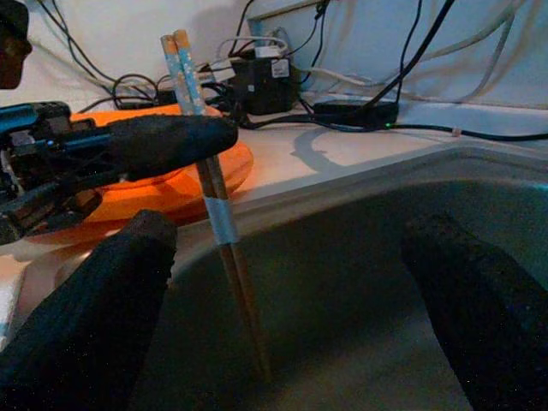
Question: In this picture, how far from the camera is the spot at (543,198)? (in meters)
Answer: ~0.279 m

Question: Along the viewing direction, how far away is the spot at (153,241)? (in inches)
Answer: ~3.2 in

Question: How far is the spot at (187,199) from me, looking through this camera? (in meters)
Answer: ~0.263 m

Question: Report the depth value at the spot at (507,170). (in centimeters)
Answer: ~30.6 cm

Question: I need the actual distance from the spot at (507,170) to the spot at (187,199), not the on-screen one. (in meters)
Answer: ~0.280 m

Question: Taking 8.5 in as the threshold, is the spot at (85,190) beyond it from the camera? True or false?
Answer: false

